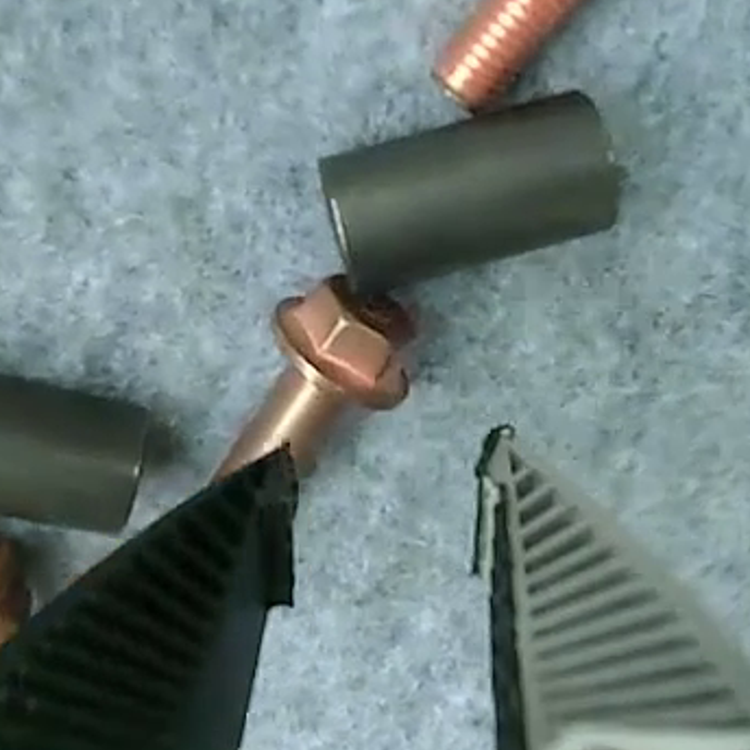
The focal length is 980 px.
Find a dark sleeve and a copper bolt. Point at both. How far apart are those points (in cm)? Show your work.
Dark sleeve: at (472, 190), depth ~ 11.5 cm
Copper bolt: at (334, 354), depth ~ 12.2 cm
Gap in the image plane ~ 2.5 cm
Depth gap = 12.2 - 11.5 = 0.7 cm
Total distance = sqrt(gap in the image plane**2 + depth gap**2) = sqrt(2.5**2 + 0.7**2) = 2.6 cm
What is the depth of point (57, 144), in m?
0.121
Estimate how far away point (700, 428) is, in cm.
15.5
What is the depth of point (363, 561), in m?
0.158
